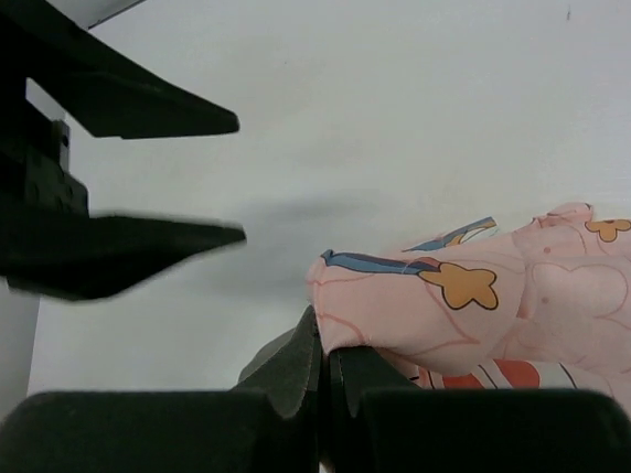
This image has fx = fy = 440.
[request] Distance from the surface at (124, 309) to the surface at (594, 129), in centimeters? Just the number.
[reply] 59.8
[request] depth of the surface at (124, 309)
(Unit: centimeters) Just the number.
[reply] 62.2
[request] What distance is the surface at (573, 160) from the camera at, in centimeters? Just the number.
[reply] 32.7
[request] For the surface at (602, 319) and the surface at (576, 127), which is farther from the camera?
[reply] surface at (576, 127)
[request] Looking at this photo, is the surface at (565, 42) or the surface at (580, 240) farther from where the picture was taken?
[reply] surface at (565, 42)
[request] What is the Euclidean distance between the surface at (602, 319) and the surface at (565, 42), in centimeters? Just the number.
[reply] 22.5
